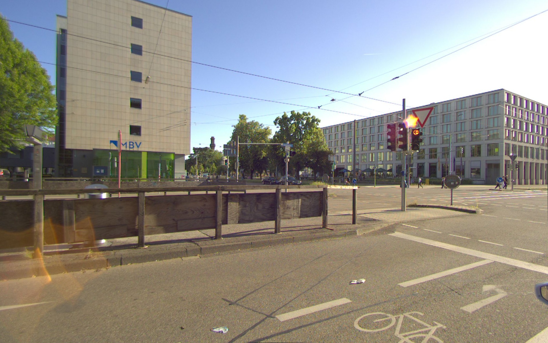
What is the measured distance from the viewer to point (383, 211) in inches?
416

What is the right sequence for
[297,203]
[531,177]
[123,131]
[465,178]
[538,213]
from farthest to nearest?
[531,177] > [465,178] > [123,131] > [538,213] > [297,203]

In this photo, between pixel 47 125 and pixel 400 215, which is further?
pixel 47 125

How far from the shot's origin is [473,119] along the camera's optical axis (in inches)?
2953

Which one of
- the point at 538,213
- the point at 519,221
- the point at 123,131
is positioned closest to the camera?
the point at 519,221

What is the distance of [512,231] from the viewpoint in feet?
24.9

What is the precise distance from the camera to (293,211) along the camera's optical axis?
682cm

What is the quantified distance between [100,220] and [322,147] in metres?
54.4

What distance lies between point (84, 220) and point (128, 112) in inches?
1390

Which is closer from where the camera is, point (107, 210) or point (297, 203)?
point (107, 210)

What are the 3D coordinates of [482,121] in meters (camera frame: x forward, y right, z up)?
(73.09, 53.63, 12.86)

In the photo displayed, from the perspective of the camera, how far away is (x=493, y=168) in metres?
71.0

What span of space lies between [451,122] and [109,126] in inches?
3302

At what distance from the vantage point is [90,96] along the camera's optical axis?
109ft

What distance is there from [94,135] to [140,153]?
683 centimetres

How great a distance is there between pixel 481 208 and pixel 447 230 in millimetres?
6183

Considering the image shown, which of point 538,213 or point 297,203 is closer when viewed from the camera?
point 297,203

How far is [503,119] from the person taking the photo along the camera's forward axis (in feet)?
235

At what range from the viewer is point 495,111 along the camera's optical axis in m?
70.6

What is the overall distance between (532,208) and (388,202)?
237 inches

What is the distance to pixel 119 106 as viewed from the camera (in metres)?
34.8

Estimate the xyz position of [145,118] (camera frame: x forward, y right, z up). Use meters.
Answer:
(36.33, -16.88, 6.80)

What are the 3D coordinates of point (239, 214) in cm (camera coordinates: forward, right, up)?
(608, -78, -84)
